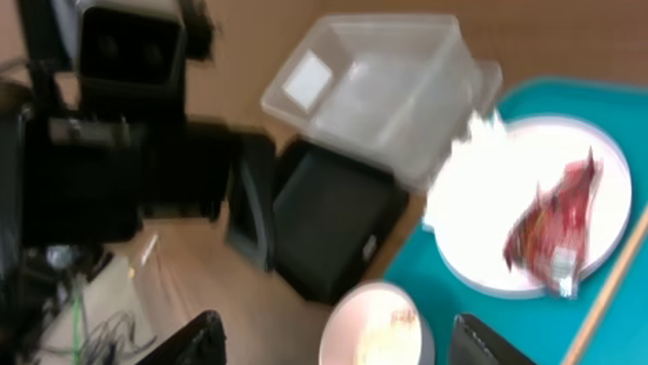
> Between the spot at pixel <630, 156> and the spot at pixel <201, 329>, what's closest to the camera?
spot at pixel <201, 329>
> Please determine how far apart the spot at pixel <201, 329> and the spot at pixel <273, 127> are. [centimetres] Number only.
82.4
> Of the spot at pixel <273, 127> and the spot at pixel <79, 226>, which is a longer way from the camera?
spot at pixel <273, 127>
